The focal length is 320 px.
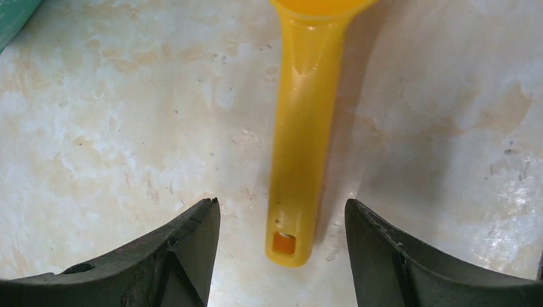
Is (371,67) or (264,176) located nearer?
(371,67)

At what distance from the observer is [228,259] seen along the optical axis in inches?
7.71

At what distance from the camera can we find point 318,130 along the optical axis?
0.132m

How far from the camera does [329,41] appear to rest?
11.9 centimetres

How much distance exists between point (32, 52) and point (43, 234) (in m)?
0.148

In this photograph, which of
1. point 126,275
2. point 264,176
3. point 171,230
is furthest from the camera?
point 264,176

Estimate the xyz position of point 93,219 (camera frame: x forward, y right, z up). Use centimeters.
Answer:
(24.8, -13.3, -5.0)

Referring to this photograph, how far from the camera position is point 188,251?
10.3cm

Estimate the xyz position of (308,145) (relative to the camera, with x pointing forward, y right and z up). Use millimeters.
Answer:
(134, 16, 3)

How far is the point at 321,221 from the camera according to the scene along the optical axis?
16.7cm

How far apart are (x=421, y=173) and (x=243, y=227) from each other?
101mm

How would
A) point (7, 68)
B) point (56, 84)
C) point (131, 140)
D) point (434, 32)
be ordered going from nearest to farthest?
point (434, 32), point (131, 140), point (56, 84), point (7, 68)

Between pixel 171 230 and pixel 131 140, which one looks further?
pixel 131 140

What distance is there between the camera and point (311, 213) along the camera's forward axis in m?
0.146

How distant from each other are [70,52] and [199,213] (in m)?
0.190

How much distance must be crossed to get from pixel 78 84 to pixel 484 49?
0.251m

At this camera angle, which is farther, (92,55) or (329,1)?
(92,55)

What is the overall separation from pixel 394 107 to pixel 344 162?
35 mm

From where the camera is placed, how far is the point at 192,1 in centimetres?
18.8

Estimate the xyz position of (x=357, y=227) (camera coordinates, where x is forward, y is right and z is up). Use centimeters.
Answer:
(12.1, 3.3, -2.8)

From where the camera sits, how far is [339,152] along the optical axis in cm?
15.9

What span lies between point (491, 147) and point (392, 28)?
0.067 metres

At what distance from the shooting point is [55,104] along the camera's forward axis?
0.829ft
